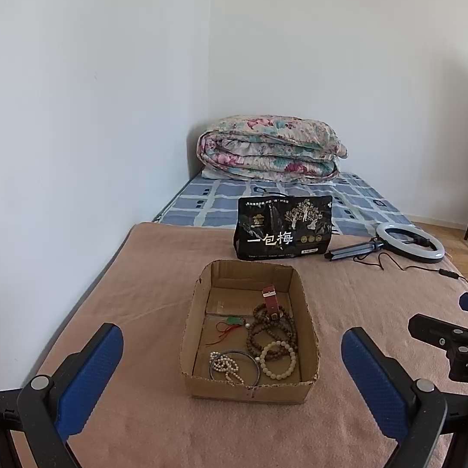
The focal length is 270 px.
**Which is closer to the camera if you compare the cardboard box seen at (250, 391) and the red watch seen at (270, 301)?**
cardboard box

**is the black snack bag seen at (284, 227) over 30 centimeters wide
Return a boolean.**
False

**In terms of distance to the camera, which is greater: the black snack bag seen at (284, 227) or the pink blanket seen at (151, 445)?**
black snack bag

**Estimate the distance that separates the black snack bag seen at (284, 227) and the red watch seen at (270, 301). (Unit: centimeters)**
24.9

